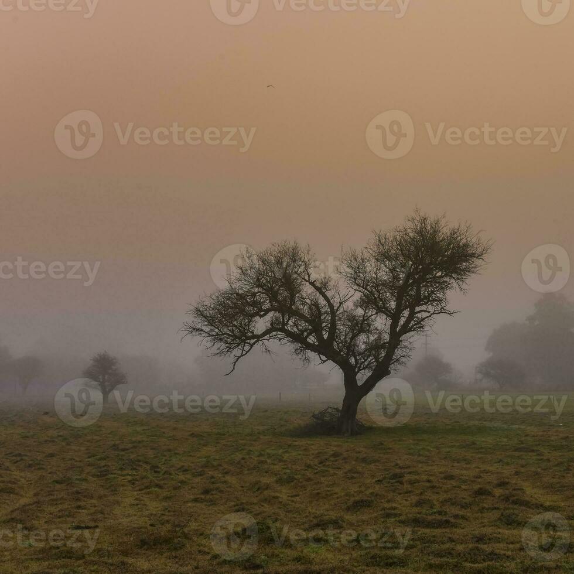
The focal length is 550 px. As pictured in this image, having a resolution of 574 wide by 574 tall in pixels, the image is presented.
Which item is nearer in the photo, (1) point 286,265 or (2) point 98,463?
(2) point 98,463

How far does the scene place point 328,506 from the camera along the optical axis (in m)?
16.4

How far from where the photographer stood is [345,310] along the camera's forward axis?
3366 centimetres

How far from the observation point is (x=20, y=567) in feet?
38.8

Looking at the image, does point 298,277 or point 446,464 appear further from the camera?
point 298,277

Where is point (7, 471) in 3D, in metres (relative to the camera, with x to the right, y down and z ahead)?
(-11.55, 7.65, 22.83)

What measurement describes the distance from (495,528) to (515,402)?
52340 millimetres

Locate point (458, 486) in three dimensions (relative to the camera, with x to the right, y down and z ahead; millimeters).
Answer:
(5345, 6222, 17203)

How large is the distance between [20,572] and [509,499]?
1240 centimetres

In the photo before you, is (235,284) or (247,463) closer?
(247,463)

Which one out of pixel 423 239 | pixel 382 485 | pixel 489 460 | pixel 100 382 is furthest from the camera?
pixel 100 382

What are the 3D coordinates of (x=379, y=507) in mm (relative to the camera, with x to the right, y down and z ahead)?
(2654, 6305, 15766)

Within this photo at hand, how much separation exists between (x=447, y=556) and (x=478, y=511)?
12.2 ft

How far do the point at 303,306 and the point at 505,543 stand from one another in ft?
70.0

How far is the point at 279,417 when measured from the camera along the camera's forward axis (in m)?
48.2

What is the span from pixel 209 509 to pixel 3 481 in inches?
361

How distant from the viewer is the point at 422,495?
16.5 m

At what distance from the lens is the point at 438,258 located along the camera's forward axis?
31359 millimetres

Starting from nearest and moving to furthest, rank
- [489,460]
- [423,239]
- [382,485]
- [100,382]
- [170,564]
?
1. [170,564]
2. [382,485]
3. [489,460]
4. [423,239]
5. [100,382]

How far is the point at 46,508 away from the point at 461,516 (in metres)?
12.3

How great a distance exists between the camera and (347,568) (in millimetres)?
11297

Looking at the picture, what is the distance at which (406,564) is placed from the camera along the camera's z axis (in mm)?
11281

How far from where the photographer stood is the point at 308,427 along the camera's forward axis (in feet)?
113
